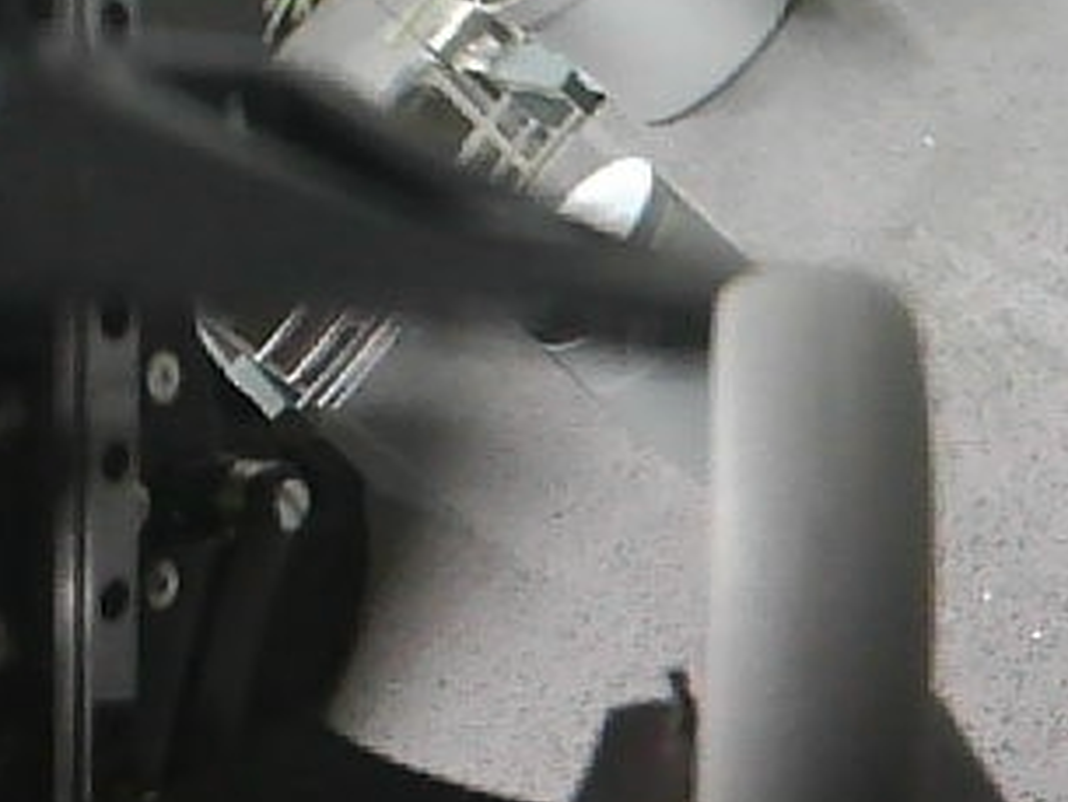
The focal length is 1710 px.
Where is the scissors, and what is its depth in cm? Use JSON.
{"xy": [810, 611], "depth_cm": 8.2}
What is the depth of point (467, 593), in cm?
87.9
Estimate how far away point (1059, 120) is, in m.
0.780
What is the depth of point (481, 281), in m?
0.183
